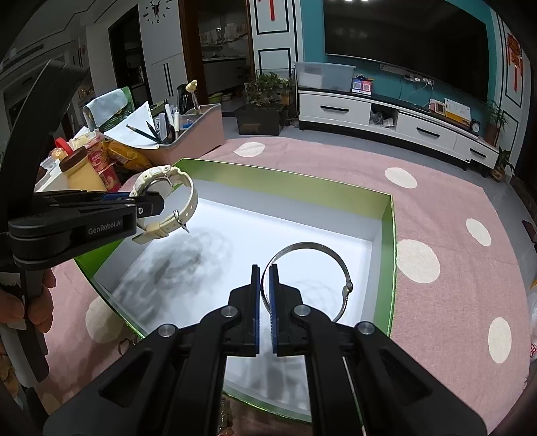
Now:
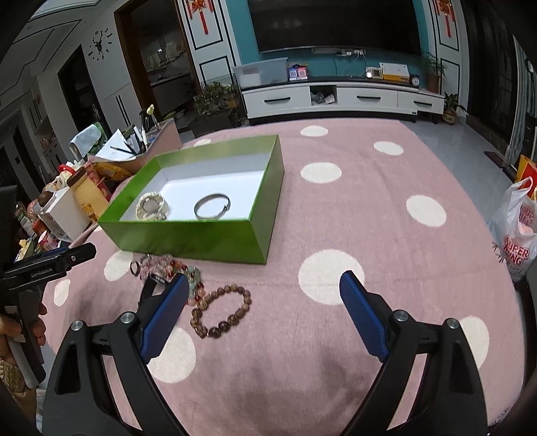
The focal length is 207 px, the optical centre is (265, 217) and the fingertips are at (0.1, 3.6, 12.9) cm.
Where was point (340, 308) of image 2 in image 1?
out of view
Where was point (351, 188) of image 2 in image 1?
[448, 301]
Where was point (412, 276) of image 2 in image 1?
out of view
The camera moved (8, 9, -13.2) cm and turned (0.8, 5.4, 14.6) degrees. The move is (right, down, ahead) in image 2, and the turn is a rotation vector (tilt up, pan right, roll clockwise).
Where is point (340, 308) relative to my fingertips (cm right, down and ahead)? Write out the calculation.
Same point in image 1: out of view, so can't triangulate
Estimated depth: about 18.0 cm
Right of the camera: about 7.4 cm
Down from the camera: about 8.9 cm
From the fingertips = (right, down, depth) - fingertips = (7.4, 8.9, 18.0) - (0.1, 3.6, 12.9) = (7.3, 5.3, 5.1) cm
Between the fingers? no
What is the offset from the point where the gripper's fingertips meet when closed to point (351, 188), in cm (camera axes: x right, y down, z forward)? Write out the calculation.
Same point in image 1: (448, 301)
Lens distortion: too large to triangulate
Estimated depth: about 30.3 cm
Right of the camera: about 13.5 cm
Down from the camera: about -4.6 cm
From the fingertips = (right, down, depth) - fingertips = (13.5, -4.6, 30.3) - (0.1, 3.6, 12.9) = (13.4, -8.2, 17.4) cm
Between the fingers? no
